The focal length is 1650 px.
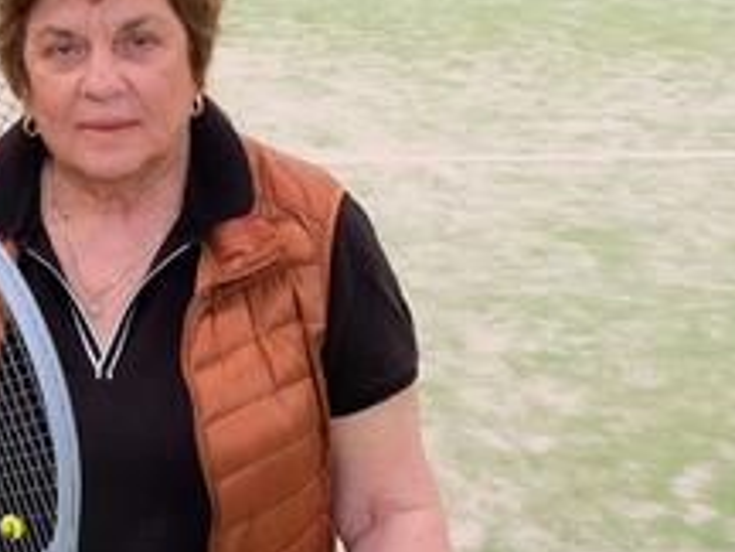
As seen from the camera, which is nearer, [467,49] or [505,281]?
[505,281]

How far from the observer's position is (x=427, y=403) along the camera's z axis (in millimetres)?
4756

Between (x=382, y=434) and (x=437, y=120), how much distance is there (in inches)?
211

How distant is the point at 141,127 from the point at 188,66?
0.10 m

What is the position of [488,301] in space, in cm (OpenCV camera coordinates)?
(38, 8, 549)

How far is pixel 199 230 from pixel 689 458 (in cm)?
290

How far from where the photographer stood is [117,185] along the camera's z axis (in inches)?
79.7

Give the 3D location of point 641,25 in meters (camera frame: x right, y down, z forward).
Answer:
(1.45, -1.35, 9.22)

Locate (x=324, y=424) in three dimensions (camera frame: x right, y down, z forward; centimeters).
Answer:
(-6, 19, 210)

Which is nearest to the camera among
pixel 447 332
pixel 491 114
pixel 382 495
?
pixel 382 495

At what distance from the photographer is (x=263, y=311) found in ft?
6.56

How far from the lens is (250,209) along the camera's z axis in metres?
1.99

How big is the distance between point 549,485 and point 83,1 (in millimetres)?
2762

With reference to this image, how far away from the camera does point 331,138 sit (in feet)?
23.2

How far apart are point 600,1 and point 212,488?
805 cm

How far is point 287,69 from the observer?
26.4ft

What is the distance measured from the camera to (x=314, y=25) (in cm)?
891

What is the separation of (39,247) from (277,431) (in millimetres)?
364

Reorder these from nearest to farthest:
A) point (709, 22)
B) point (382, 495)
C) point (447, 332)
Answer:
1. point (382, 495)
2. point (447, 332)
3. point (709, 22)

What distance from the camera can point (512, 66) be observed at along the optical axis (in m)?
8.32

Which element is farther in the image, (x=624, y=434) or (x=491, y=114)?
(x=491, y=114)

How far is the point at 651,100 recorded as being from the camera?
25.9ft

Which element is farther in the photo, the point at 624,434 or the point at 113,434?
the point at 624,434
